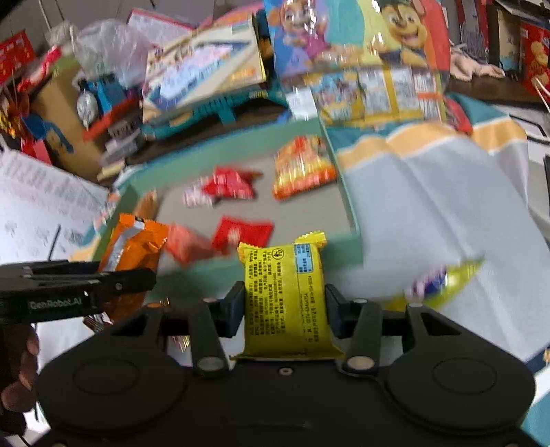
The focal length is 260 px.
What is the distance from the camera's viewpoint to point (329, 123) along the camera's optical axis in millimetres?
433

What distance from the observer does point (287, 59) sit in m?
0.397

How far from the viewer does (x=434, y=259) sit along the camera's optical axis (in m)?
0.229

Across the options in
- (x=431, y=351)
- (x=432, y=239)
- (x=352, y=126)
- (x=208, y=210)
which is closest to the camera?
(x=431, y=351)

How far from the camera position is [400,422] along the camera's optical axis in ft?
0.115

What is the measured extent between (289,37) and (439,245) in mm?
421

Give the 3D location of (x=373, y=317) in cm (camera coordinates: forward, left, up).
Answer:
(7.9, -3.0, -3.0)

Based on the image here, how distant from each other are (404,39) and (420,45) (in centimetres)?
3.2

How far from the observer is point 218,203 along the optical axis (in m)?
0.385

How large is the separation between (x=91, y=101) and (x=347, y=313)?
2.596 ft

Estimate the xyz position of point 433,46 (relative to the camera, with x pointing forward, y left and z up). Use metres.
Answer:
(0.303, -0.260, 0.315)

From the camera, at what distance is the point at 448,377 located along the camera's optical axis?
43 millimetres

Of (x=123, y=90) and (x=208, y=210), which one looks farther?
(x=123, y=90)

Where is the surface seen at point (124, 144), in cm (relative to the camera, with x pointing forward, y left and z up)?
(61.5, 47.1, 24.4)

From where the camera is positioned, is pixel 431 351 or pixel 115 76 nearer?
pixel 431 351

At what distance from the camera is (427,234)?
0.815ft

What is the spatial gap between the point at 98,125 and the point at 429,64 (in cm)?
81.2

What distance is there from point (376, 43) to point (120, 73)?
2.253 ft

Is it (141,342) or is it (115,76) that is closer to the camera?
(141,342)

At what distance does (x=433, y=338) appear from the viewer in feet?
0.197

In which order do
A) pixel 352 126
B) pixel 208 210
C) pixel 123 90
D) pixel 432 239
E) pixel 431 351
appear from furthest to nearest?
pixel 123 90
pixel 352 126
pixel 208 210
pixel 432 239
pixel 431 351

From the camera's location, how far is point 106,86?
511mm

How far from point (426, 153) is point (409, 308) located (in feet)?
1.062
